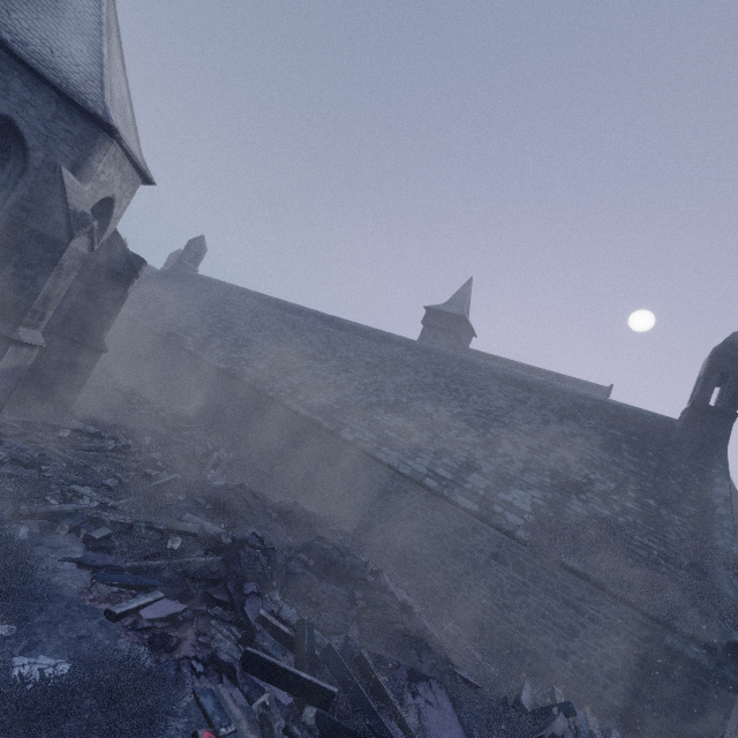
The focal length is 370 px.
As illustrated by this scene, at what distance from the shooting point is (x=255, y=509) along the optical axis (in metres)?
9.58

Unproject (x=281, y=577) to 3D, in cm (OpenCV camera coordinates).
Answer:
(-178, 426, 755)

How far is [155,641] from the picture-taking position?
16.4 ft

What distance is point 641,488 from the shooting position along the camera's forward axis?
1157cm

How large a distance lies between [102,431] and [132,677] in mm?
7253

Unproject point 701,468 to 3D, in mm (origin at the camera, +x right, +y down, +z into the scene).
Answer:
(11030, 3307, 12234)

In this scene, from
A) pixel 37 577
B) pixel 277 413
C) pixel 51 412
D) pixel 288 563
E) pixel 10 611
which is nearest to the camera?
pixel 10 611

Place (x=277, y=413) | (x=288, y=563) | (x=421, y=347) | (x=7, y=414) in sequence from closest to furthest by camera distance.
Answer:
1. (x=288, y=563)
2. (x=7, y=414)
3. (x=277, y=413)
4. (x=421, y=347)

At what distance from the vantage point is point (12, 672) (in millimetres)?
3543

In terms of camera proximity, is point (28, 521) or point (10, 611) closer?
point (10, 611)

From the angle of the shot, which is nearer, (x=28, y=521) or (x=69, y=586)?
(x=69, y=586)

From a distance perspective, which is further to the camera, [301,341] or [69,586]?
[301,341]

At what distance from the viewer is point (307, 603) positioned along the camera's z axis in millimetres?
7164

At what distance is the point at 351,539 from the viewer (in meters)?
12.2

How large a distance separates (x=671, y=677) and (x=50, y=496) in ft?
42.6

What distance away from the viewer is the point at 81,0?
8938mm

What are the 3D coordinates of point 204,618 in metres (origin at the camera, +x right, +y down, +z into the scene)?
(-2.57, 3.90, 5.77)

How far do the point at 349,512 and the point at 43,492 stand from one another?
8.67 metres

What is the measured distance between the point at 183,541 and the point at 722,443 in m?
17.0

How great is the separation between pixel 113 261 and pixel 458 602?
14.4 metres

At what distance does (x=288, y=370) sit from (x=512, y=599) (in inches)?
525

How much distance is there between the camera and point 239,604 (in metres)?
6.02

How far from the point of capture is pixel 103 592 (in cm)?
550
